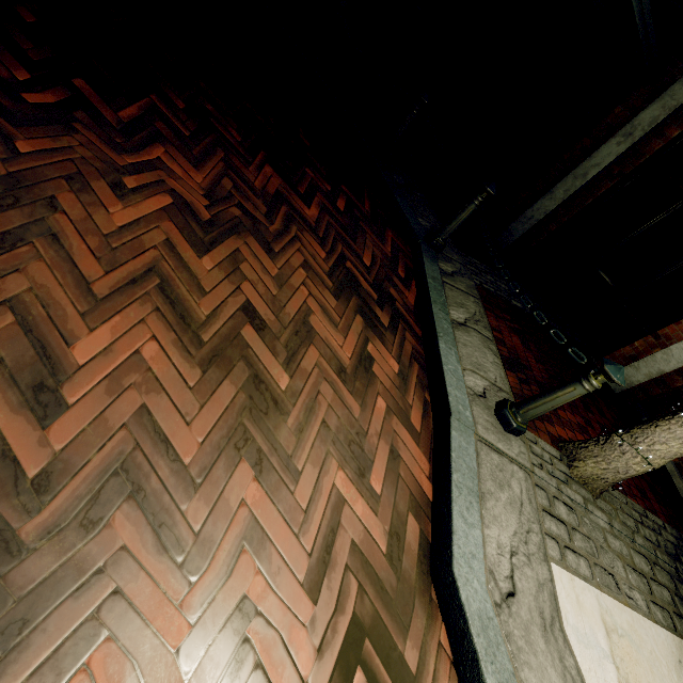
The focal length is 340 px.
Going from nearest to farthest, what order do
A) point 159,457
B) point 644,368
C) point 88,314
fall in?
point 159,457 < point 88,314 < point 644,368

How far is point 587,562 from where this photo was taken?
2455mm

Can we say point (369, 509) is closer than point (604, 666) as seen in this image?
Yes

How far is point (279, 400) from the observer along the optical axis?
1915 mm

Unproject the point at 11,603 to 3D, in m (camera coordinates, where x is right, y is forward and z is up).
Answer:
(-0.97, 1.01, -0.77)

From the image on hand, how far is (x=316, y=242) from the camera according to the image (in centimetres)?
304

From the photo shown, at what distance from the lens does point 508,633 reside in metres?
1.74

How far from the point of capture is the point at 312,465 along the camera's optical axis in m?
1.81

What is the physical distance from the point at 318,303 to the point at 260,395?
964 millimetres

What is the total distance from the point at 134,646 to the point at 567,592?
2424 mm

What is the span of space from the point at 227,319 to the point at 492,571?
2074mm

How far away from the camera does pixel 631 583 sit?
263 cm

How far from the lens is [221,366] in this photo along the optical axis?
5.99ft

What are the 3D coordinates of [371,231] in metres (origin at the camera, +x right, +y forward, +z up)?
(0.34, 3.84, 1.24)

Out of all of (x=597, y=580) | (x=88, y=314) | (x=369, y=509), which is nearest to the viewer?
(x=88, y=314)

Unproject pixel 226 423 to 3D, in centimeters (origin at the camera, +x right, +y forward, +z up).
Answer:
(-56, 167, -40)

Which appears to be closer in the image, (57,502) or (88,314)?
(57,502)

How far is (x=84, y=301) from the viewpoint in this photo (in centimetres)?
160

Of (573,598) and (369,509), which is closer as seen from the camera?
(369,509)

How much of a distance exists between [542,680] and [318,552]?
1327 mm

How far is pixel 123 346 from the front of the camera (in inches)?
62.6

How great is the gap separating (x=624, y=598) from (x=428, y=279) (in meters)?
2.96

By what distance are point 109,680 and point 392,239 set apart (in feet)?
13.0
